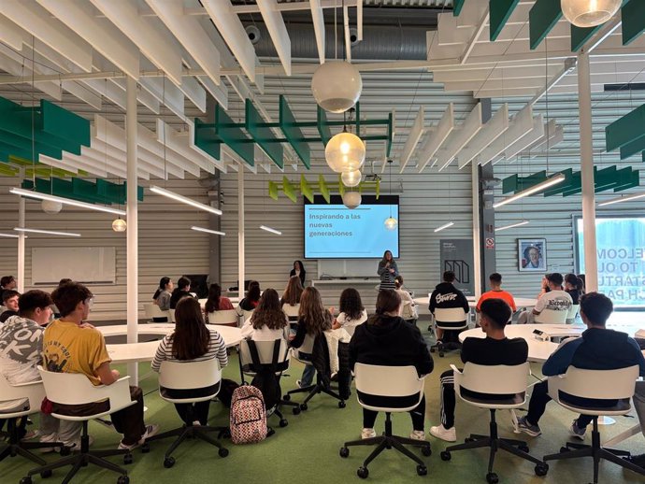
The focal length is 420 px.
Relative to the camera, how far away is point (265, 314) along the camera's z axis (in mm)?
4414

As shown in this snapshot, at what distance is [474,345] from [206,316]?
449 cm

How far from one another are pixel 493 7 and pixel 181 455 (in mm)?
4807

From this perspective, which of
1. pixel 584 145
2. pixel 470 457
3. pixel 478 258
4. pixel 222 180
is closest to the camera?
pixel 470 457

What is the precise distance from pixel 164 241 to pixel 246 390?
9.16 metres

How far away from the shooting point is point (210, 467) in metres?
3.37

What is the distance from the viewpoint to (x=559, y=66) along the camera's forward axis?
5.77m

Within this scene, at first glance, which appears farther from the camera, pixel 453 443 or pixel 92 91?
pixel 92 91

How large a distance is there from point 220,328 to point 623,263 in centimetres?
1297

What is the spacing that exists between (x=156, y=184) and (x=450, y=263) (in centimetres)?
906

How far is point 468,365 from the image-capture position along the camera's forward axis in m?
3.24

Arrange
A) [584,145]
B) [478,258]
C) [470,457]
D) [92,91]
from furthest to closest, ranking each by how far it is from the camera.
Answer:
[478,258], [92,91], [584,145], [470,457]

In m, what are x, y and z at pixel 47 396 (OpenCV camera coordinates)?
(-2.05, 1.15, 3.12)

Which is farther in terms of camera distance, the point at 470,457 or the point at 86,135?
the point at 86,135

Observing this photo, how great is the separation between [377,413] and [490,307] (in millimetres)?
1605

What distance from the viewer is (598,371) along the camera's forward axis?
3.03 m

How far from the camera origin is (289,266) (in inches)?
481

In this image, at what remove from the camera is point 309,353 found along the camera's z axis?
15.6 feet

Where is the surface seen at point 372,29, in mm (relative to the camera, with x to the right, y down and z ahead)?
(1044, -4440, 8742)

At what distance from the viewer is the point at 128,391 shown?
3.33 meters

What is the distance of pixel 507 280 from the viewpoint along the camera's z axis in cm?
1226

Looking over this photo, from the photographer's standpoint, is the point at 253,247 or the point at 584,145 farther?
the point at 253,247

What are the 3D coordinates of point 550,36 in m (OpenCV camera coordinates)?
(2.65, -2.39, 4.87)
